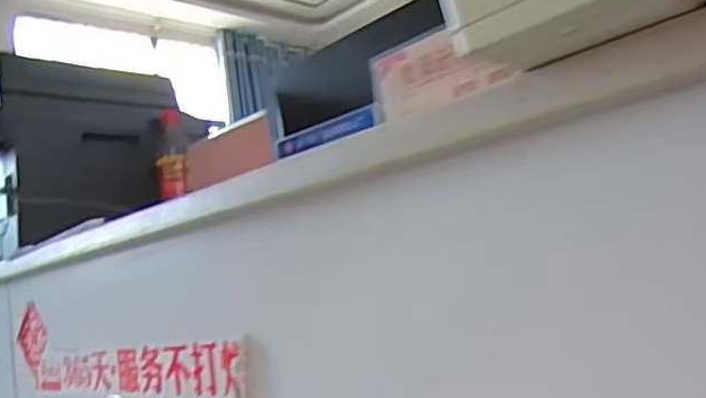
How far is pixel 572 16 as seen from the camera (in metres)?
0.292

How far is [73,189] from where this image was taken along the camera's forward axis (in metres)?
1.068

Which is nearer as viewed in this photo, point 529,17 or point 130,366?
point 529,17

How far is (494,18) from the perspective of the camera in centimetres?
31.4

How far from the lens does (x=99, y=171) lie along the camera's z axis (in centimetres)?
109.7

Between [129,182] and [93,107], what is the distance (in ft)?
0.448

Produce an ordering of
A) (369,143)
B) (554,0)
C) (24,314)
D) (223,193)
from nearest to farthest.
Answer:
1. (554,0)
2. (369,143)
3. (223,193)
4. (24,314)

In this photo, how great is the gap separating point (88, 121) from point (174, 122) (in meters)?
0.145

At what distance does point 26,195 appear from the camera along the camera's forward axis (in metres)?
1.023

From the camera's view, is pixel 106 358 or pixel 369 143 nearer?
pixel 369 143

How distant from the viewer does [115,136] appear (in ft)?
3.665

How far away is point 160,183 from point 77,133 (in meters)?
0.156

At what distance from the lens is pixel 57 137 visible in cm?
106.3

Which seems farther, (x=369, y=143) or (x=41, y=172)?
(x=41, y=172)

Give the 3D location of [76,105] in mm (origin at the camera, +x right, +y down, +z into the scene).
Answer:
(-457, -154, 1089)

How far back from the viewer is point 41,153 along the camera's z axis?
104.4 cm

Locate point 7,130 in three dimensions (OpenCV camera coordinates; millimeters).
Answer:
(-538, -106, 1028)

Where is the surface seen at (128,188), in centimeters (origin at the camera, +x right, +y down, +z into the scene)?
(-38.2, -1.8, 112.1)

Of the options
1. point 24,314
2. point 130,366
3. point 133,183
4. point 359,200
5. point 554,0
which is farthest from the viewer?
point 133,183

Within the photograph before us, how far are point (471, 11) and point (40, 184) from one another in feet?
2.975

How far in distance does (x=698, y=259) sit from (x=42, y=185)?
924 mm

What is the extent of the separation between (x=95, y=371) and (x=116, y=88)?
1.687ft

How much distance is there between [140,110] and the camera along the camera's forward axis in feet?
3.752
